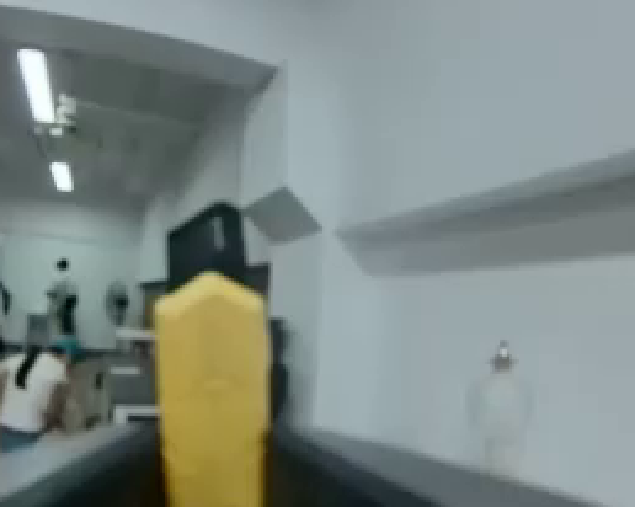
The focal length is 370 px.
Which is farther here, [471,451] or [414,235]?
[414,235]

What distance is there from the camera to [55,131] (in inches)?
137.32

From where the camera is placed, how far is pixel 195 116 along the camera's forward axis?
157.11 inches

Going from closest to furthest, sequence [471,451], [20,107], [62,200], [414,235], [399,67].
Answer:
1. [471,451]
2. [399,67]
3. [414,235]
4. [20,107]
5. [62,200]

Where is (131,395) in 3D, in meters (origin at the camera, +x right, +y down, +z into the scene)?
(-0.871, 0.708, 1.582)

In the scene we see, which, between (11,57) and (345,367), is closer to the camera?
(345,367)

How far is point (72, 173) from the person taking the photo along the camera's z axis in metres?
5.63

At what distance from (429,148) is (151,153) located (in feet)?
16.36

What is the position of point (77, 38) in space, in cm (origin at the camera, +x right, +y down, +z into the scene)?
(-87.7, -84.8, 109.3)

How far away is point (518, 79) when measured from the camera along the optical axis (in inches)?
29.47

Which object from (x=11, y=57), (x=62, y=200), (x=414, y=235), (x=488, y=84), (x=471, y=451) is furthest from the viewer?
(x=62, y=200)

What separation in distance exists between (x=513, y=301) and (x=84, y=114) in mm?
3865

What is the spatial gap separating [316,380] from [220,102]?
3021mm

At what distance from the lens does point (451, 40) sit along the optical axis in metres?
0.91

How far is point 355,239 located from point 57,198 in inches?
248.60

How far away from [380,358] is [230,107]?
2596 mm

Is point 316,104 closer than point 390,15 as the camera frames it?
No

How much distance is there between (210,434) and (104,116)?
3996 mm

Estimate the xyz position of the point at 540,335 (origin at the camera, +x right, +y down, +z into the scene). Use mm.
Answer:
(520, 187, 836)

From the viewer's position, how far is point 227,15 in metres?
1.30

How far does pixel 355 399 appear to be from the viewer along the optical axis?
127.5cm

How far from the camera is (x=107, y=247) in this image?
595.0cm

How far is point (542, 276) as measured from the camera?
0.85 meters
